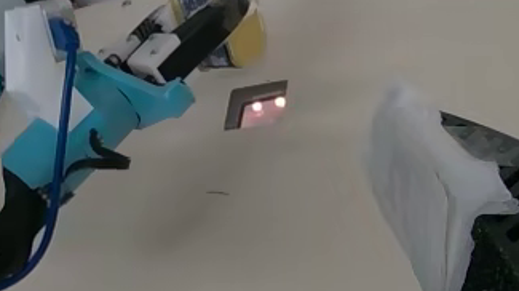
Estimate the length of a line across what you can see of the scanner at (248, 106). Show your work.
Actual span ≈ 6.3 cm
Edges: (227, 110), (287, 99)
Span in the image = sqrt((287 - 227)^2 + (110 - 99)^2) = 61 px
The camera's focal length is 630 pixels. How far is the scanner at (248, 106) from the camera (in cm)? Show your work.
Distance = focal length * actual span / span in the image = 630 * 6.3 / 61 = 65.1 cm
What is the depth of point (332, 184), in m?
0.524
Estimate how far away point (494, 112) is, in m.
0.492
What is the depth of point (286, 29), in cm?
65.8
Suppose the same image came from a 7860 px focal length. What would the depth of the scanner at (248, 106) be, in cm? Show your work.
Distance = focal length * actual span / span in the image = 7860 * 6.3 / 61 = 811.8 cm
